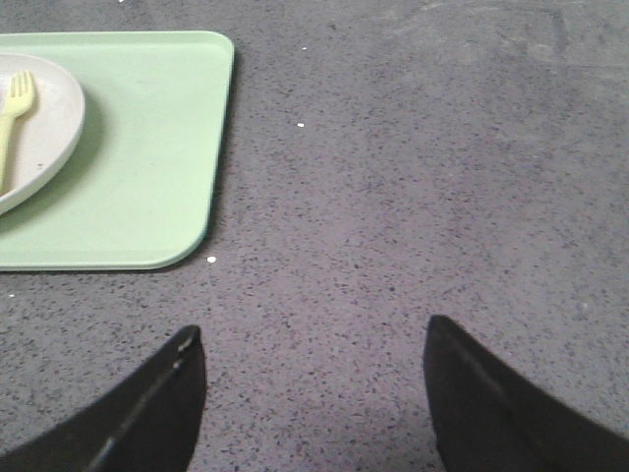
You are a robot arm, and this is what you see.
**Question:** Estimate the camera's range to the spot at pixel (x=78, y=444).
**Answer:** 6.8 centimetres.

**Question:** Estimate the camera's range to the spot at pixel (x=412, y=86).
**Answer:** 42.5 centimetres.

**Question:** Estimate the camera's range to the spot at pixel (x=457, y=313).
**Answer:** 29.0 centimetres.

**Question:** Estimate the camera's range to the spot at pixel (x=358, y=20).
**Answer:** 49.4 centimetres.

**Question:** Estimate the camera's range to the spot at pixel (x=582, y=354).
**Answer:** 27.3 centimetres.

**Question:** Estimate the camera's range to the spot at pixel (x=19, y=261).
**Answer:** 31.4 centimetres.

